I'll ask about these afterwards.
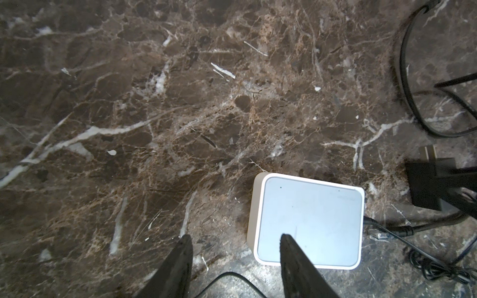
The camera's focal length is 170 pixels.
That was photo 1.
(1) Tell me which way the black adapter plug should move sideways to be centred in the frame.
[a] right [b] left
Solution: [b] left
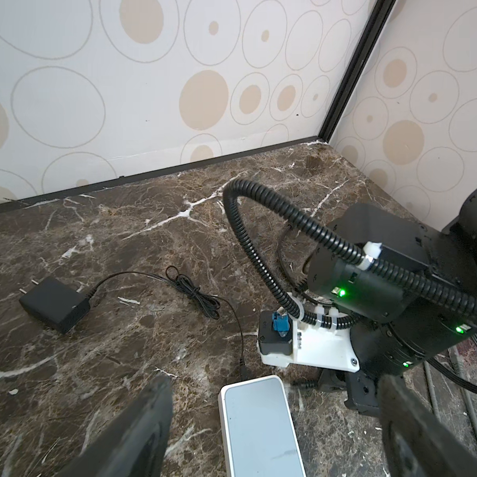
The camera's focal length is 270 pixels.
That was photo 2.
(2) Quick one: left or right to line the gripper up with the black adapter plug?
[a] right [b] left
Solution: [b] left
